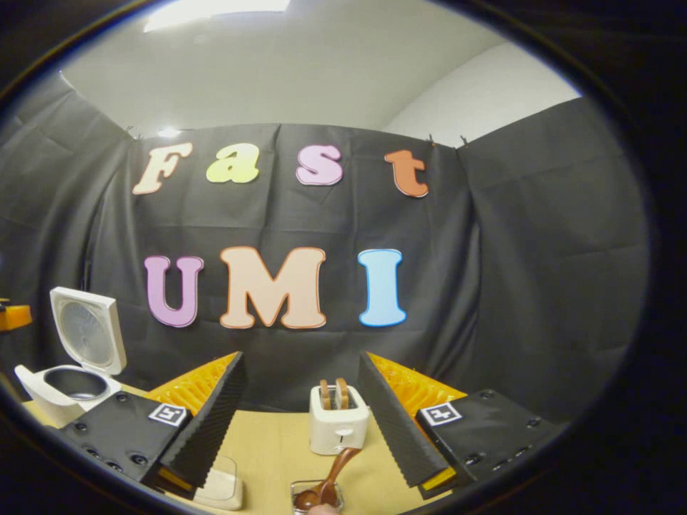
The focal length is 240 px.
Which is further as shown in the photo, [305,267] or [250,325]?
[305,267]

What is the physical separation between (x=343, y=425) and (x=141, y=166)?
4.552ft

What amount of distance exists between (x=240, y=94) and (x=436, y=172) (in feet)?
6.72

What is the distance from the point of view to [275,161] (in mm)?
924

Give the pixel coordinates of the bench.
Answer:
(279,447)

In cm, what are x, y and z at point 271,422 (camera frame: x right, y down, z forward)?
(-19.6, 58.2, 51.0)

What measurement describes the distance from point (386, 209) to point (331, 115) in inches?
89.53

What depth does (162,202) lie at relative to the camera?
0.71 metres

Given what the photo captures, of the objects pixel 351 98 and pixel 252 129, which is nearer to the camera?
pixel 252 129

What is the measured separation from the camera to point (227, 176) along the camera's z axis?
829 mm

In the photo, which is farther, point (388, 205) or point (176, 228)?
point (388, 205)

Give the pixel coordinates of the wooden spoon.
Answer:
(330, 481)

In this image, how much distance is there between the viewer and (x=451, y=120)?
1565mm

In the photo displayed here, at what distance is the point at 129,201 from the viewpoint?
650 millimetres

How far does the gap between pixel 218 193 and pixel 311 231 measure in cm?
42.5

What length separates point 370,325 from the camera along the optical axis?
2.581ft

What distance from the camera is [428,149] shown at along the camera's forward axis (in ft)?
4.12

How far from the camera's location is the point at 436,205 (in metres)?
1.05

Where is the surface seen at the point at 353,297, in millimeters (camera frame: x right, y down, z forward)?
(37, 165, 818)
